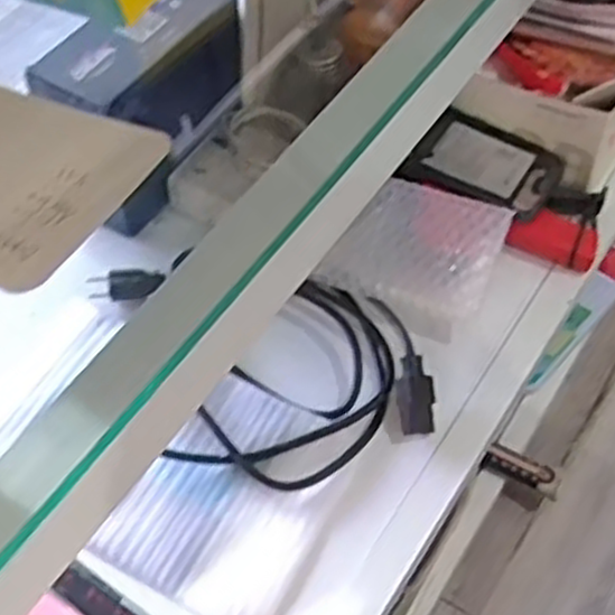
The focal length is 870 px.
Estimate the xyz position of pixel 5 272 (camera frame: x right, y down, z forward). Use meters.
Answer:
(-0.105, -0.012, 0.300)

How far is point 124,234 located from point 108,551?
0.253 metres

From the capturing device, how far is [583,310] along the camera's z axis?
3.061 ft

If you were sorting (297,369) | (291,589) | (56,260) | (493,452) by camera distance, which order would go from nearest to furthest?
(56,260) < (291,589) < (297,369) < (493,452)

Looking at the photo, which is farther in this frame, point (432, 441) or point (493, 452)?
point (493, 452)

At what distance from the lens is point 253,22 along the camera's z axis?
0.645 metres

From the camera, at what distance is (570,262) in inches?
25.78

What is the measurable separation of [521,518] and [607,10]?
0.477 metres

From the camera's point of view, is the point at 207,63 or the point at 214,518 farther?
the point at 207,63

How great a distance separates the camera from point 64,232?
0.310 meters

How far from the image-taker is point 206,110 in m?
0.683

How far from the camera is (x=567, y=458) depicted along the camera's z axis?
2.977 ft

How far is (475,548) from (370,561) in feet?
1.052

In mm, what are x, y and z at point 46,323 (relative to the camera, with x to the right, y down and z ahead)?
(-197, 12, 652)

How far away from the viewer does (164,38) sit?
629 millimetres

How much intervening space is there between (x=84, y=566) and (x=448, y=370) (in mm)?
272

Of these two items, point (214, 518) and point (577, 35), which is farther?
point (577, 35)

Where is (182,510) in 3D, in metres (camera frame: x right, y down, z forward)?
(-0.081, 0.131, 0.559)

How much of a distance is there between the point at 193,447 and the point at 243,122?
27.9 centimetres

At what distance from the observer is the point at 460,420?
1.962 ft

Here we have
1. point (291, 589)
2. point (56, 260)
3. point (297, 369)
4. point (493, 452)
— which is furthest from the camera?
point (493, 452)

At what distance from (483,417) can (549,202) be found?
18.0 cm

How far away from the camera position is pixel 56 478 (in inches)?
9.75
